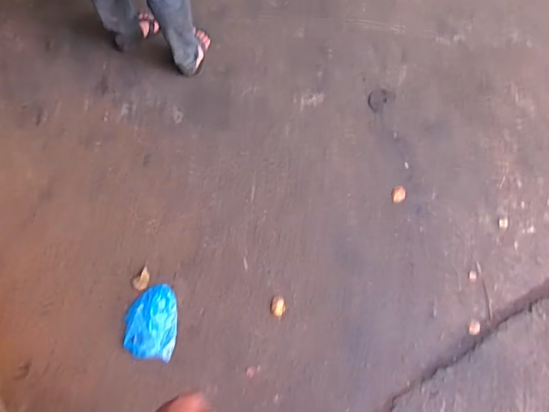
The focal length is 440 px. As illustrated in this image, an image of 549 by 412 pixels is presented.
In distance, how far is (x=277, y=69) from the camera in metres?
1.856

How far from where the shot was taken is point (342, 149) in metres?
1.685

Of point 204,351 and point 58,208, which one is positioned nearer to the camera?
point 204,351

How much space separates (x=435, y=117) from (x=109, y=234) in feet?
4.327

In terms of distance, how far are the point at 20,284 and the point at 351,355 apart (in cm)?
106.2

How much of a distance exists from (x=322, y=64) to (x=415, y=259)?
2.956ft

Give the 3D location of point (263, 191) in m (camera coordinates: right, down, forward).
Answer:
(-0.041, -0.052, 1.606)

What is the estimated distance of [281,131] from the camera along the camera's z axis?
5.635 ft

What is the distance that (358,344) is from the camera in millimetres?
1401

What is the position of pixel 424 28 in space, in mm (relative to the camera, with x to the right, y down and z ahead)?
(703, -829, 2050)

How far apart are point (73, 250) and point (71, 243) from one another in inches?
1.17

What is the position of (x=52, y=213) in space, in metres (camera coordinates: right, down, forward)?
(-0.755, 0.027, 1.535)

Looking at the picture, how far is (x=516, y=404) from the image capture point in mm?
1343

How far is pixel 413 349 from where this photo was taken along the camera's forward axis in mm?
1388

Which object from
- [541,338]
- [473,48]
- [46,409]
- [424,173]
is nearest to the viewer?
[46,409]

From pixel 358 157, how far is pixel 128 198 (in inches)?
33.37

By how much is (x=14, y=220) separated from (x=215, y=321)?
76.5cm

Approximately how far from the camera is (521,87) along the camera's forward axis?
1.860m

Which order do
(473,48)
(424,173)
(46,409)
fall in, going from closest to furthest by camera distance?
1. (46,409)
2. (424,173)
3. (473,48)

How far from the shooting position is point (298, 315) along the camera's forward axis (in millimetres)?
1430

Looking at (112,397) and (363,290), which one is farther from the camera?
(363,290)

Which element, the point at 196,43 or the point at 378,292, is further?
the point at 196,43

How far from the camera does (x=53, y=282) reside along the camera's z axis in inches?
56.28
